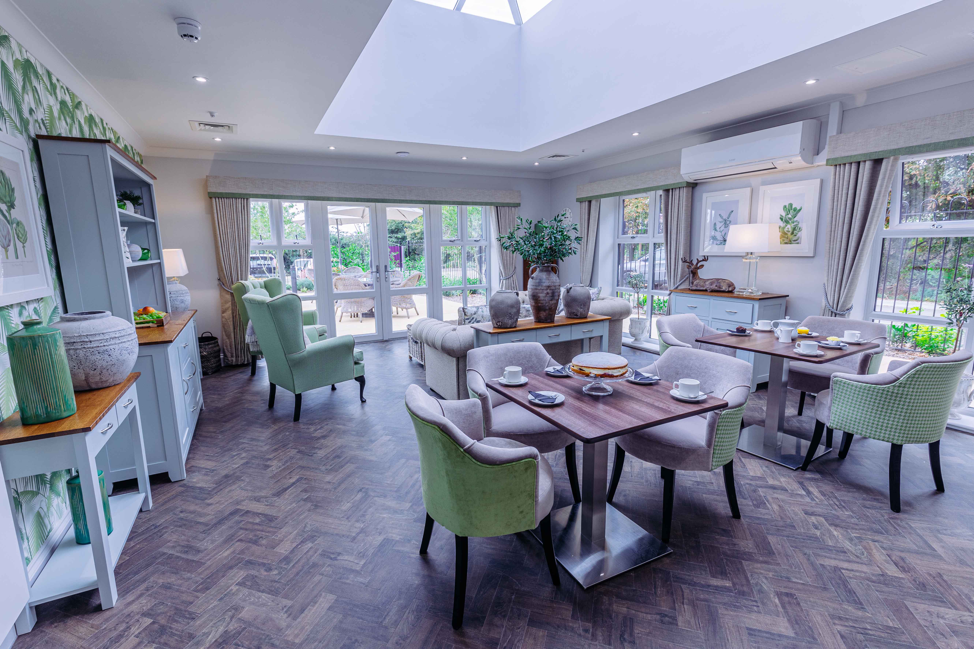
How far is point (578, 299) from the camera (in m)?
3.846
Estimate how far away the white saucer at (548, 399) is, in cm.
207.2
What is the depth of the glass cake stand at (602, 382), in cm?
223.6
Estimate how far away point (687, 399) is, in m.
2.070
